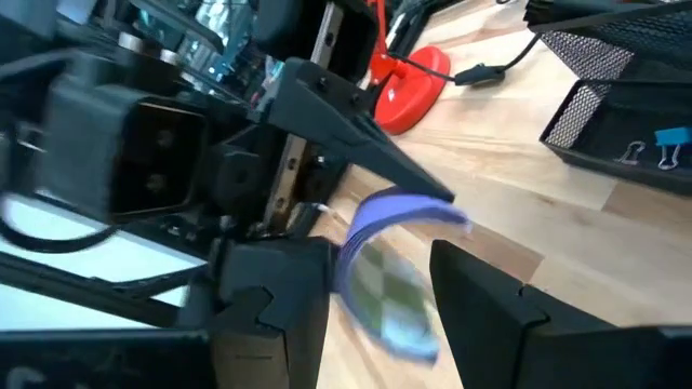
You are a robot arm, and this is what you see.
If the robot was trying to centre the blue binder clip, did its aim overshoot to the right?
[A] no
[B] yes
-> A
Suppose the blue binder clip and a cup placed at the exact middle of the image trade positions. Which way does the blue binder clip travel, right or left?
[A] left
[B] right
-> A
